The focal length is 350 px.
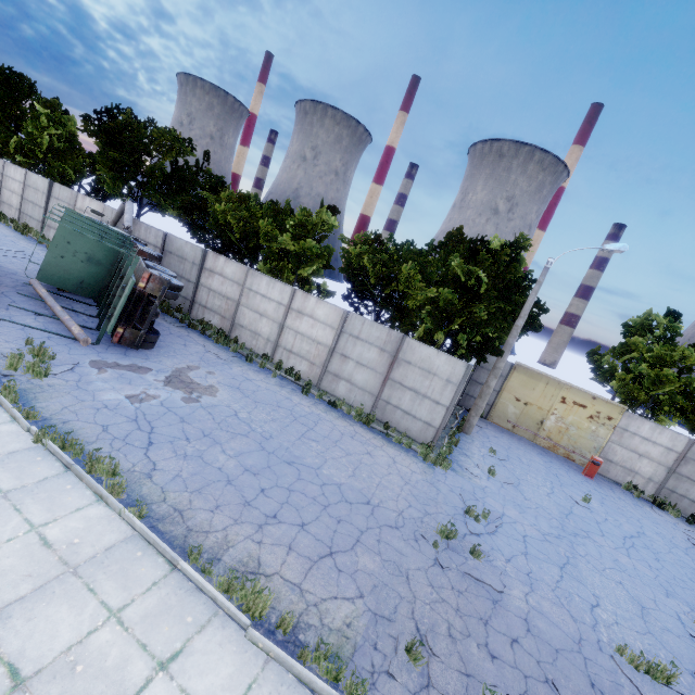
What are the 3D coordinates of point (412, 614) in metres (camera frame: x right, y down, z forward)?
(1.20, 4.95, 6.45)

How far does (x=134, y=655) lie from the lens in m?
4.41

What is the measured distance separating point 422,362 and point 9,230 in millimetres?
26887

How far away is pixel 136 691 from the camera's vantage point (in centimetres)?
411

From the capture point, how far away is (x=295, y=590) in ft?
19.9

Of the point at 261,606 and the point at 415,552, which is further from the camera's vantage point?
the point at 415,552

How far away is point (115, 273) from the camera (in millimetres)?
14977

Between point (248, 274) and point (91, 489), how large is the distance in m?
12.0

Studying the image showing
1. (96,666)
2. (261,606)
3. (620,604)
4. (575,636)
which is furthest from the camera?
(620,604)

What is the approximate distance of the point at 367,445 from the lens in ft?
39.9

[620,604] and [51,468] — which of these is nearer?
[51,468]

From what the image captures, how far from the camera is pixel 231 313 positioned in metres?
17.4

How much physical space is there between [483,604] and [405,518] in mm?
2410

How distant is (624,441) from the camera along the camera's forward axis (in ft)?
60.0

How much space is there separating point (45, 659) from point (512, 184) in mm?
94563

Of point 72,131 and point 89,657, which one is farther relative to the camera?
point 72,131

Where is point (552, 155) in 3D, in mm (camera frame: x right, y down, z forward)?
(45026, -42160, 76438)

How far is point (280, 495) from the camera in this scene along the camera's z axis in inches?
321

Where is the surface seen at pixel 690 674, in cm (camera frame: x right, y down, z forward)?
(744, 711, 755)

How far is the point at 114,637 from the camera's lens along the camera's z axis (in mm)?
4504

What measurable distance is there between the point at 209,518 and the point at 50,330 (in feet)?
31.3

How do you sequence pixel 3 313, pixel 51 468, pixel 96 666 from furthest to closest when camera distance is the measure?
pixel 3 313 > pixel 51 468 > pixel 96 666

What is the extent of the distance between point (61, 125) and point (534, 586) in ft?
128
